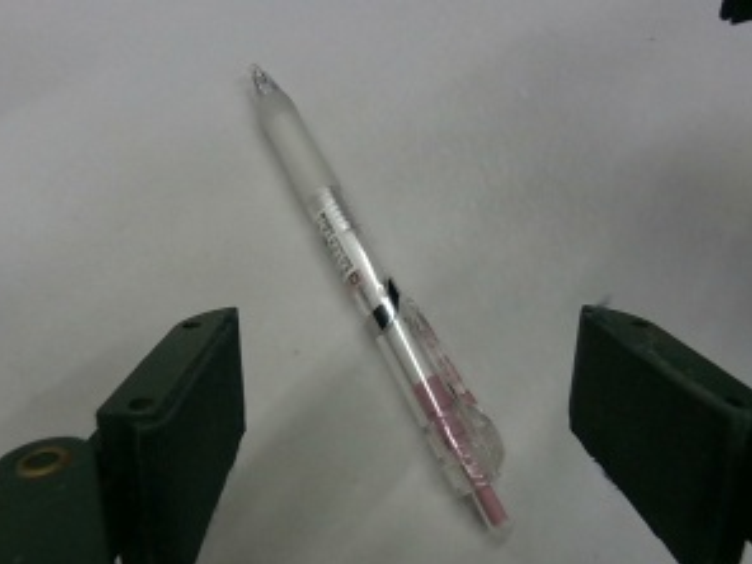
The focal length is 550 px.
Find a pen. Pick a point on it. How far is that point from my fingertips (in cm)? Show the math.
Where the fingertips would meet: at (412, 341), depth ≈ 11.4 cm
Pen: at (374, 290), depth ≈ 14.4 cm
Ahead = object depth - fingertip depth = 14.4 - 11.4 = 3.0 cm
Right of the fingertips ≈ -0.7 cm
Down from the fingertips ≈ -1.1 cm
Straight-line distance = √(ahead² + right² + down²) = √(3.0² + (-0.7)² + (-1.1)²) = 3.3 cm
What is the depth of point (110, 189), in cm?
15.4
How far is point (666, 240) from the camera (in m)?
0.18
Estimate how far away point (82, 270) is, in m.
0.14
